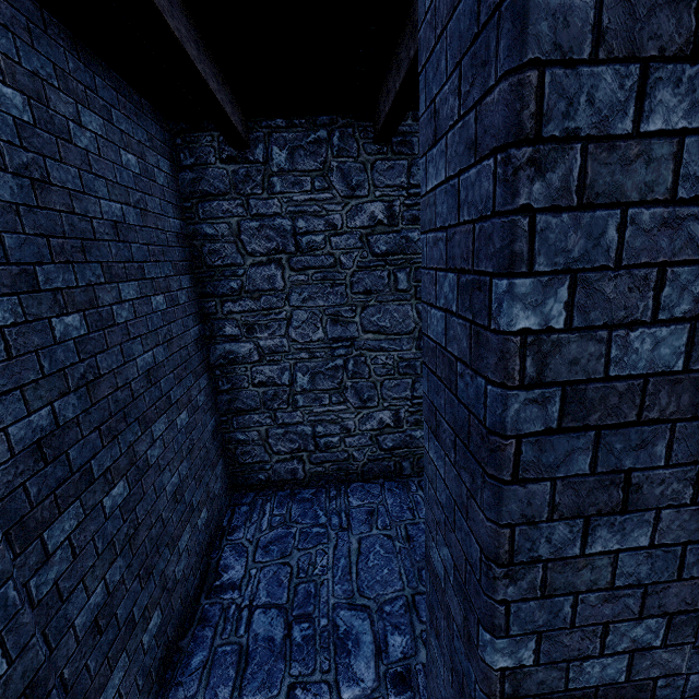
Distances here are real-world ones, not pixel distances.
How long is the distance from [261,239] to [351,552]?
4.75 meters

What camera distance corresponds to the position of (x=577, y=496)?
4.34ft

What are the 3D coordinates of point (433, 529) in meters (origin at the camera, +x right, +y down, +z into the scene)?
(0.53, 1.14, 2.22)

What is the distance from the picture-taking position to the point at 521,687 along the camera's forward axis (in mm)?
1560

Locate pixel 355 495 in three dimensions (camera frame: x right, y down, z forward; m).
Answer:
(0.11, 2.55, 6.12)

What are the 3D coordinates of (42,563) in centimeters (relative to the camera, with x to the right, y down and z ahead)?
(-197, 137, 224)

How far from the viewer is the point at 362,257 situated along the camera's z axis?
18.0ft

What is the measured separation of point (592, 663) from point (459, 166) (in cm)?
222

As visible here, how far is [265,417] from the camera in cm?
605

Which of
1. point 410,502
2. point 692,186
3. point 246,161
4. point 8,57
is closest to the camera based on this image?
point 692,186

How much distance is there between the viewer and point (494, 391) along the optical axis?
1.23m

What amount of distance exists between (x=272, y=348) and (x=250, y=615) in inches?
140

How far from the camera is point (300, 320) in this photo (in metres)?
5.67

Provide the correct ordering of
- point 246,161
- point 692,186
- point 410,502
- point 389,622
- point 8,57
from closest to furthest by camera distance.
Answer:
point 692,186 → point 8,57 → point 389,622 → point 246,161 → point 410,502

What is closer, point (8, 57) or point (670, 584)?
point (670, 584)

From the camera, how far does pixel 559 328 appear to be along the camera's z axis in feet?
3.76

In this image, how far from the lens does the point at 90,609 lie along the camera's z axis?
2.62 metres

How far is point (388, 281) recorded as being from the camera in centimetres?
562

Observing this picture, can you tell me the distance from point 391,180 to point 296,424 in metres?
4.24

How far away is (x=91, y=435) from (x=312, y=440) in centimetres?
383

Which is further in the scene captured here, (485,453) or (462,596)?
(462,596)

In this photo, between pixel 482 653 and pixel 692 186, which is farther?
pixel 482 653

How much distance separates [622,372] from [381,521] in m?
5.03
